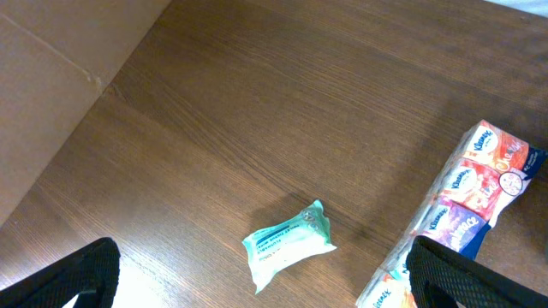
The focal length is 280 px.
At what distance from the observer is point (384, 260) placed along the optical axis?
1.146ft

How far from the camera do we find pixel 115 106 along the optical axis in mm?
501

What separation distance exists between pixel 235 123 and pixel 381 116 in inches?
8.83

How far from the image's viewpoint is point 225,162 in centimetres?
43.1

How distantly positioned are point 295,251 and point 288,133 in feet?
0.574

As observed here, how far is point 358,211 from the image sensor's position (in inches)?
14.80

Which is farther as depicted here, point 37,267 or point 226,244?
point 37,267

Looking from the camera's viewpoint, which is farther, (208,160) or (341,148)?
(208,160)

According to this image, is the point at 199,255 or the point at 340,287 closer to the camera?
the point at 340,287

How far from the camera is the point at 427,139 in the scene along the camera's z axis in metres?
0.386

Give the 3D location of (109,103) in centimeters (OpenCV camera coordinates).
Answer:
(-30.4, -9.5, 50.6)

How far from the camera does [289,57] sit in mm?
464

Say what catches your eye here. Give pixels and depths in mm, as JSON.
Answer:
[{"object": "teal wipes packet", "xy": [287, 242], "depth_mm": 337}]

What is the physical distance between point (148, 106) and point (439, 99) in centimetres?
46.9

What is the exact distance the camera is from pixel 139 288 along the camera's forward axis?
398mm

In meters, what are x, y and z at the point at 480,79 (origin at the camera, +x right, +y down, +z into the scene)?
(0.297, -0.108, 0.396)

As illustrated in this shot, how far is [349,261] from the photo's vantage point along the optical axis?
36.1 centimetres

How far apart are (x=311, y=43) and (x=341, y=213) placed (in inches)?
11.11
